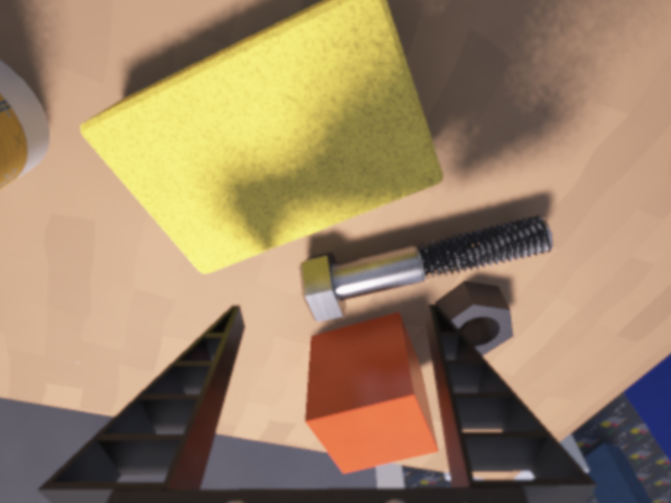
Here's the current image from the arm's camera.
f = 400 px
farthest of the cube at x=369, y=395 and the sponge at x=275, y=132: The cube
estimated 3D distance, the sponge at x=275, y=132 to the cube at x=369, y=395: 13.6cm
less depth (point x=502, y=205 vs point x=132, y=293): Point x=502, y=205
